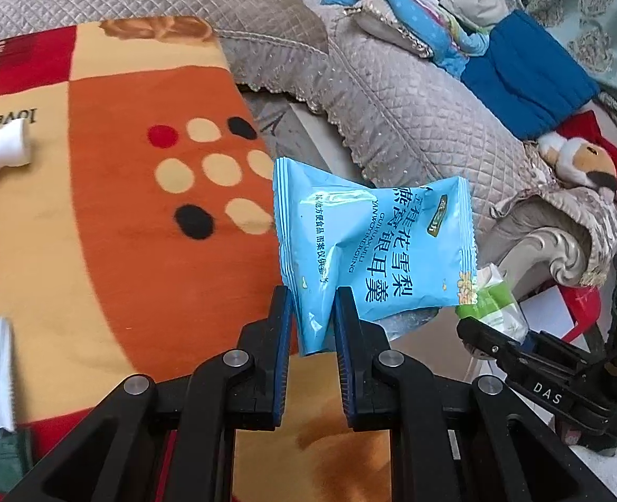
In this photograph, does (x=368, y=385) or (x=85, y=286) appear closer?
(x=368, y=385)

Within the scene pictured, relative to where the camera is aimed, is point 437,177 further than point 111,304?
Yes

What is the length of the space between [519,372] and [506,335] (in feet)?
0.148

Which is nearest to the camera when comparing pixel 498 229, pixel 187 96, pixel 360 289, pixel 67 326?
pixel 360 289

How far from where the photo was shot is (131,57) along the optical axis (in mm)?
301

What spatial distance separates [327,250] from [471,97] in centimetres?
97.3

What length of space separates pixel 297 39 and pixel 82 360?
110.2cm

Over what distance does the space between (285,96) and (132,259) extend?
1156 mm

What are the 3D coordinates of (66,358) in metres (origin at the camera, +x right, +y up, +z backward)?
(-0.147, -0.070, -0.150)

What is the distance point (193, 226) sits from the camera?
22.6cm

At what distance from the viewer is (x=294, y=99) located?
1.185m

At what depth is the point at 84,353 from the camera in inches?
6.17

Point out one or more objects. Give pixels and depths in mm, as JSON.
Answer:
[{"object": "blue snack bag", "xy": [379, 255], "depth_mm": 130}]

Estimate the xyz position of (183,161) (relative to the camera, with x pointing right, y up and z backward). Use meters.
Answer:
(-0.105, 0.073, -0.252)

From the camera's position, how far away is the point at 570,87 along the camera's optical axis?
0.698 m

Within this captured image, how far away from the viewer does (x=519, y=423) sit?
0.181 ft

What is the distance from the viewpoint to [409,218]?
0.133 m

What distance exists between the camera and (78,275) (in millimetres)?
177
